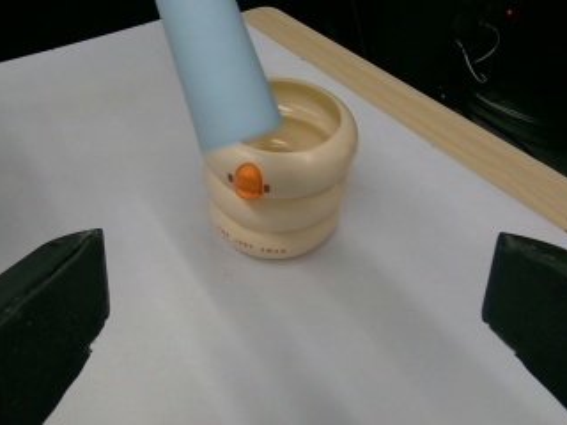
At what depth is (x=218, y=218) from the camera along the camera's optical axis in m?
0.273

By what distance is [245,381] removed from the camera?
0.234 m

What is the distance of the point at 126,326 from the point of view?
0.248m

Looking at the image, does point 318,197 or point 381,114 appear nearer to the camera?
point 318,197

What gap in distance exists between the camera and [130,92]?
0.411 m

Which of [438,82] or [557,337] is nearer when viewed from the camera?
[557,337]

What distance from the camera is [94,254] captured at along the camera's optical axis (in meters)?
0.077

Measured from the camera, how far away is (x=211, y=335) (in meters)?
0.250

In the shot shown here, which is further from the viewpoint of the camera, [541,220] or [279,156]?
[541,220]

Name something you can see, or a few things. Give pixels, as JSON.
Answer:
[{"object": "brush handle", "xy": [215, 71]}]

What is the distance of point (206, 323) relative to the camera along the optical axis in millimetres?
254

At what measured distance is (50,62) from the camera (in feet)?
1.439

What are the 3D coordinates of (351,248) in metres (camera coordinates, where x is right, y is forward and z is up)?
(0.052, 0.302, -0.028)

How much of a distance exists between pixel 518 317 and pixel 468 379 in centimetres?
19.9

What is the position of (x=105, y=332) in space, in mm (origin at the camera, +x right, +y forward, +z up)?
(-117, 244, -79)

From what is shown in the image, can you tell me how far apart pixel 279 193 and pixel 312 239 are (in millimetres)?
63

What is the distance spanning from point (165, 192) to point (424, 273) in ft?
0.712

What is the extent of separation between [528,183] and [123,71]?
0.449m
